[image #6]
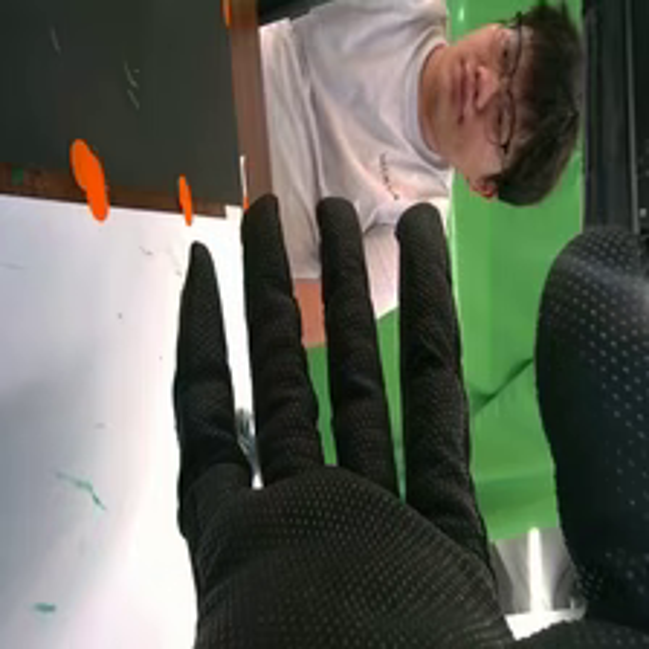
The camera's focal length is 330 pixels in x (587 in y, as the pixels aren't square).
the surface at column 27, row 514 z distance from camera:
0.115m.
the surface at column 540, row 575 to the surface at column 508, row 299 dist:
2.296m.
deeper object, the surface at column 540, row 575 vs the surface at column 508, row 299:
The surface at column 540, row 575.
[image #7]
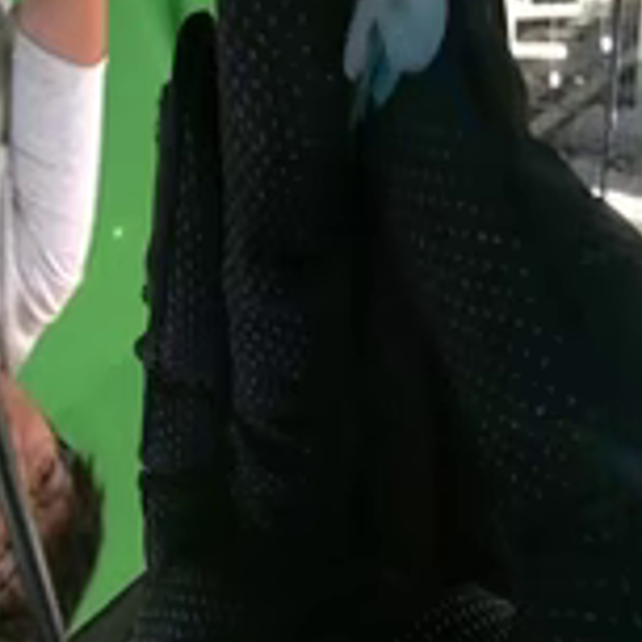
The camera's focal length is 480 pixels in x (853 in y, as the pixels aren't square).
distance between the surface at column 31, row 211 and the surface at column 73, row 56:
0.138m.
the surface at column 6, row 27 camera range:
0.609m.
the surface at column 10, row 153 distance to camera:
0.616m.
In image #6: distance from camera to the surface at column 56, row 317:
0.130m.
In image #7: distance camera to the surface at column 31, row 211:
0.631m.
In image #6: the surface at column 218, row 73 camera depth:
0.302m.
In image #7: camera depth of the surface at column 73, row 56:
0.588m.
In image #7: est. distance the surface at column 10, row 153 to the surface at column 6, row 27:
0.091m.
